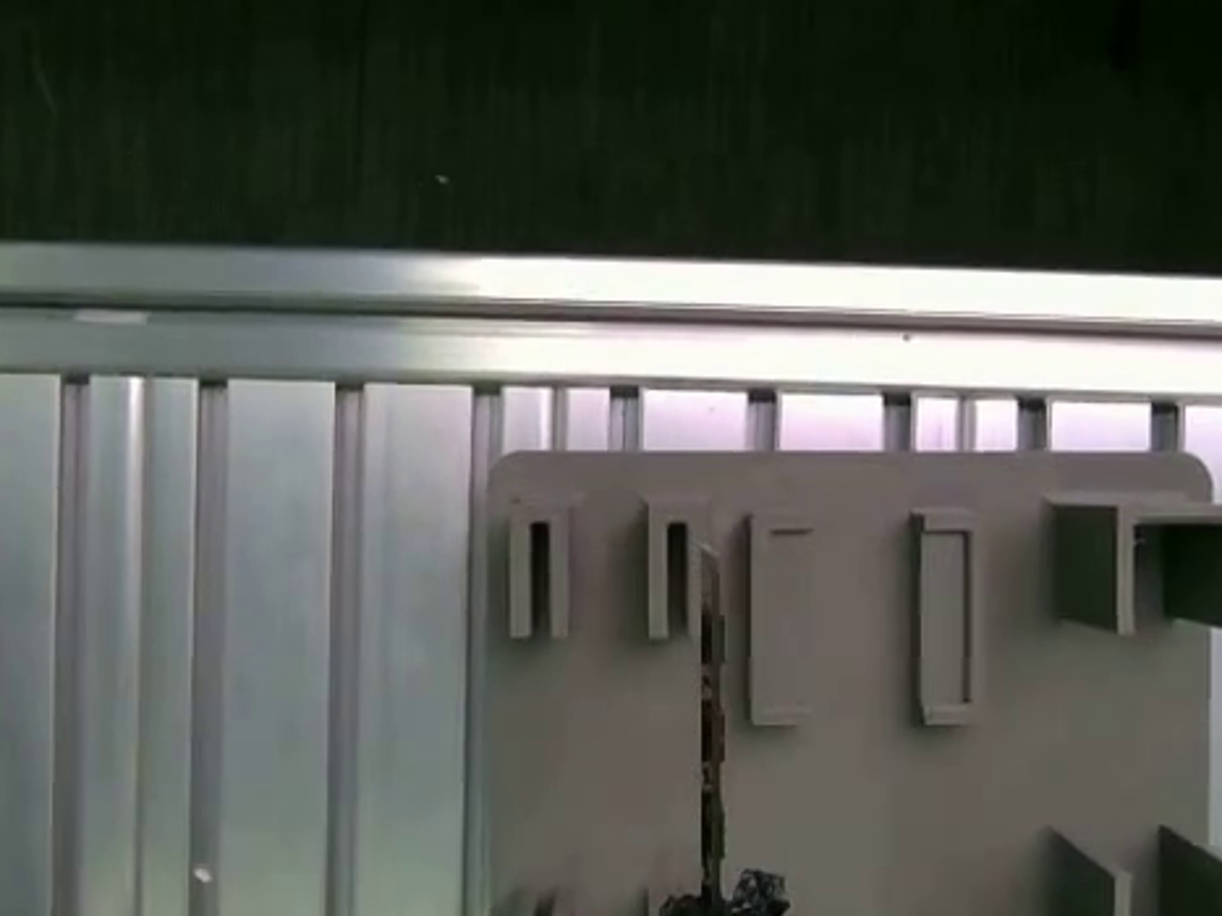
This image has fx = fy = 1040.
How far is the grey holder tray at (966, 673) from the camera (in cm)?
30.0
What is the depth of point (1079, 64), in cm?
113.5
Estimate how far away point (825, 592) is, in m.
0.295
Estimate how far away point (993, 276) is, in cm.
30.2
